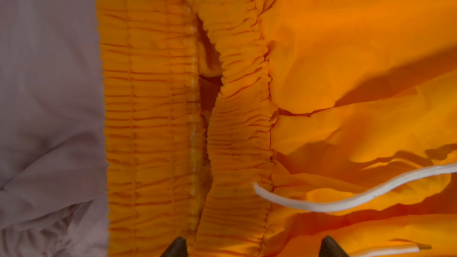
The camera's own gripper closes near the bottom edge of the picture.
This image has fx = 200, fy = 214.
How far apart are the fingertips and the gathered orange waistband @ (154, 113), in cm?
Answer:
8.6
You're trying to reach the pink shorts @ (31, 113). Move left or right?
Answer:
left
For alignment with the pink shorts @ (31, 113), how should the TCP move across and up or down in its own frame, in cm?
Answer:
11.3 to the left; 4.9 up
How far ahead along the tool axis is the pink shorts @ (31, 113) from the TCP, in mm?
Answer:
36
